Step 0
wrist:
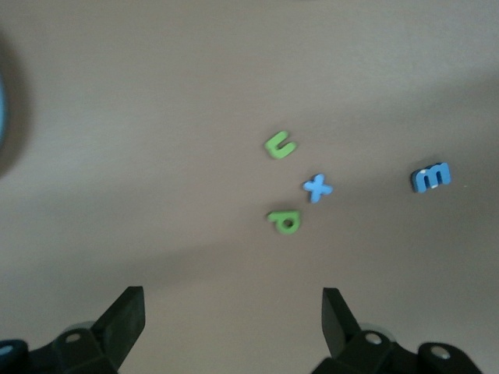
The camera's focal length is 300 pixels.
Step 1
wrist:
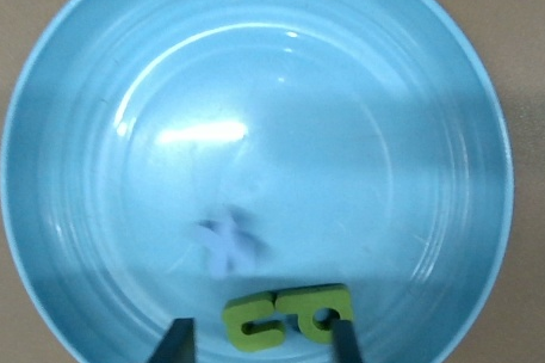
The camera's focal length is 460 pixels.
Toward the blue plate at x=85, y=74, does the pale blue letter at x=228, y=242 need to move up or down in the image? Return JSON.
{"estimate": "up"}

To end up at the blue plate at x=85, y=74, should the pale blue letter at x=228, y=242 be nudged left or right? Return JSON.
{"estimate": "left"}

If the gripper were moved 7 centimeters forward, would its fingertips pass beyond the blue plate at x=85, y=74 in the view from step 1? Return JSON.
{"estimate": true}

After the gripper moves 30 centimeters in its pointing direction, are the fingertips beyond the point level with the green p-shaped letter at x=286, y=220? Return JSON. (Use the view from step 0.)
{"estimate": true}

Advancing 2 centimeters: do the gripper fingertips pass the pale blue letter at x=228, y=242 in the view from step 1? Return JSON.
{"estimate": false}

